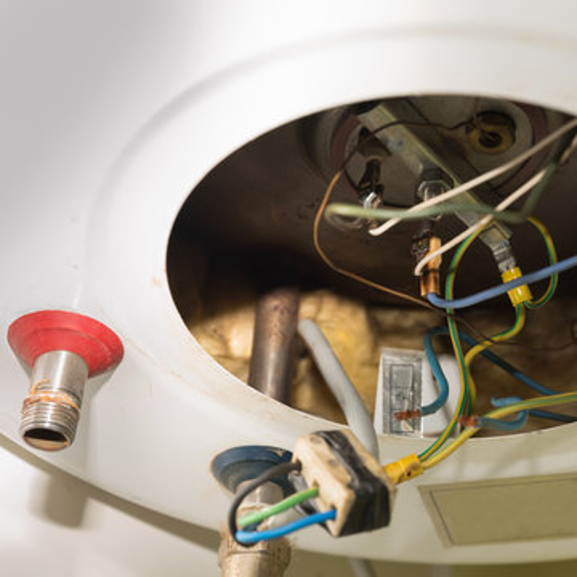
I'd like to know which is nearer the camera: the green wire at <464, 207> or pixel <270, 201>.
I'd say the green wire at <464, 207>.
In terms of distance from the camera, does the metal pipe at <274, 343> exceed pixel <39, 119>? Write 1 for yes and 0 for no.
1
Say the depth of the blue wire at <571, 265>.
The depth is 20.5 inches.
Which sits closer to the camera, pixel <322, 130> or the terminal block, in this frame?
I'd say the terminal block.
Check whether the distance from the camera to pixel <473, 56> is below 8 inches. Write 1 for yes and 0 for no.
0
